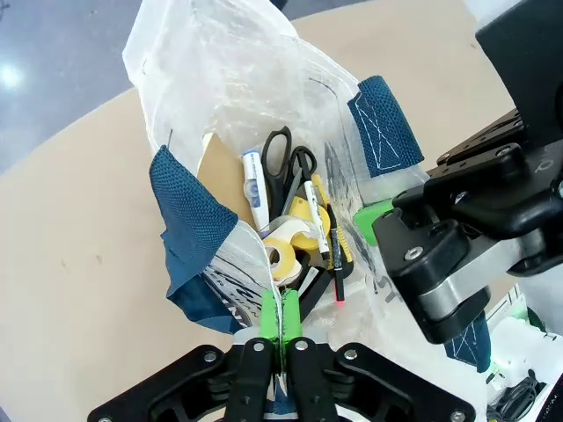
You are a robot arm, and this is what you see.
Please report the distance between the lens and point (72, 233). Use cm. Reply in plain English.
Seen from the camera, point (72, 233) lies at a depth of 36.9cm.
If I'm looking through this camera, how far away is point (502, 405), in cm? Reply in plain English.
Seen from the camera, point (502, 405) lies at a depth of 60.8cm.
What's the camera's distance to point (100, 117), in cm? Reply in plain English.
Seen from the camera, point (100, 117) lies at a depth of 37.9cm.
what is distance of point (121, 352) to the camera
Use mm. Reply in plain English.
Point (121, 352) appears at a camera distance of 376mm.
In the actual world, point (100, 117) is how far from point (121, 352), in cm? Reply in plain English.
Going straight from point (100, 117) to point (121, 352) covers 32.6cm.
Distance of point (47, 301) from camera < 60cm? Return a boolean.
True
